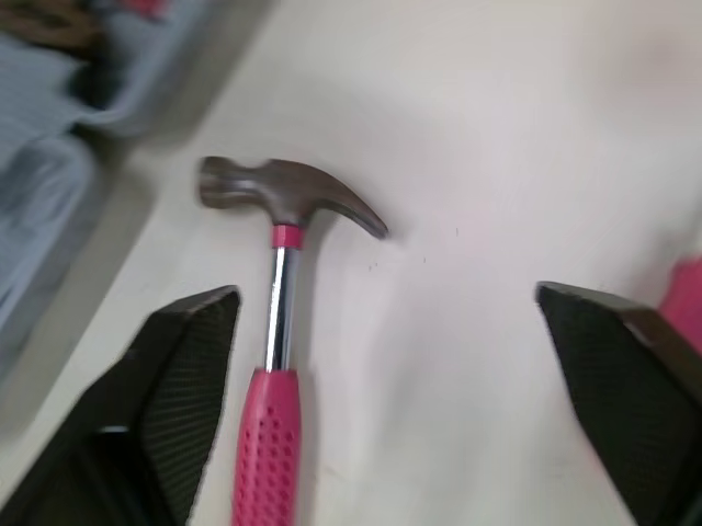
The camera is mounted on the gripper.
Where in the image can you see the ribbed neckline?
The camera can't see the ribbed neckline from here.
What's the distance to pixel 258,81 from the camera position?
~6.9 inches
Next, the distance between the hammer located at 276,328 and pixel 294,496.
~2.4 inches
